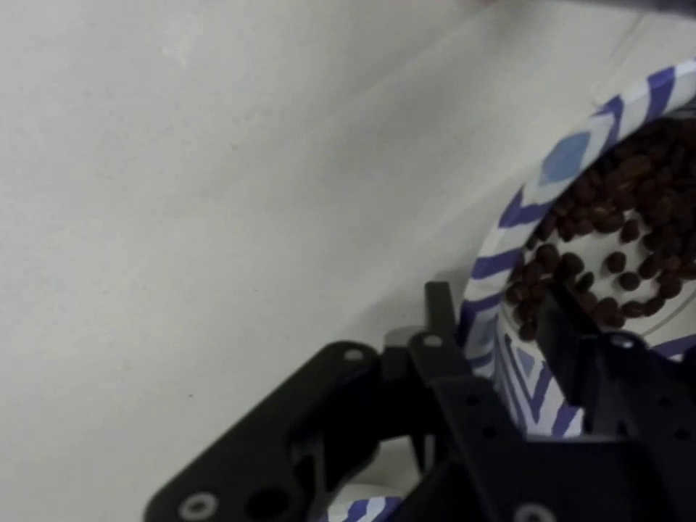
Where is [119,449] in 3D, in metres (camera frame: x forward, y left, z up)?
(0.182, 0.074, -0.062)

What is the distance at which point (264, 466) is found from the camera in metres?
0.088

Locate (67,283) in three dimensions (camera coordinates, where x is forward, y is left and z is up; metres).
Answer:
(0.153, 0.076, -0.006)

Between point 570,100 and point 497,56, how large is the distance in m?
0.029

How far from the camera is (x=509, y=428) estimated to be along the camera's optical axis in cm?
8.7

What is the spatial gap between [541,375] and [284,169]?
11.9 cm

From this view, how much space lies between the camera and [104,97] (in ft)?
0.437

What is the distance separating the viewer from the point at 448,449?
89 mm

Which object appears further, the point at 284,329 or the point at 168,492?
the point at 284,329

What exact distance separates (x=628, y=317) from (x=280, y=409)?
146 mm

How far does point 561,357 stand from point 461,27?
9.5cm

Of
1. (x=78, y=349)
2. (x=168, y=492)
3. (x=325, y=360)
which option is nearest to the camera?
(x=168, y=492)

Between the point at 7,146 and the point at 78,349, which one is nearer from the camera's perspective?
the point at 7,146

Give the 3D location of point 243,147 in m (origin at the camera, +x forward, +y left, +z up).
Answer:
(0.145, 0.027, 0.030)

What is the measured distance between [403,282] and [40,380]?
0.112 meters

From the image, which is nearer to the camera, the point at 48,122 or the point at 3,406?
the point at 48,122

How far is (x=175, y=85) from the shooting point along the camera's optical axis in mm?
135

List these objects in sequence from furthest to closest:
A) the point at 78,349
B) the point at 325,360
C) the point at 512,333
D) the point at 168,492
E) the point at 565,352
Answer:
the point at 512,333 → the point at 78,349 → the point at 565,352 → the point at 325,360 → the point at 168,492

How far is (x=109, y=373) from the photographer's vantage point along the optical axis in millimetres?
168

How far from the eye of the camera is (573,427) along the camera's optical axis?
192 millimetres

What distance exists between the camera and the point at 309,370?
11.4 cm

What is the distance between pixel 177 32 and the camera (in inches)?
5.12

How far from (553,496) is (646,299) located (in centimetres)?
14.5
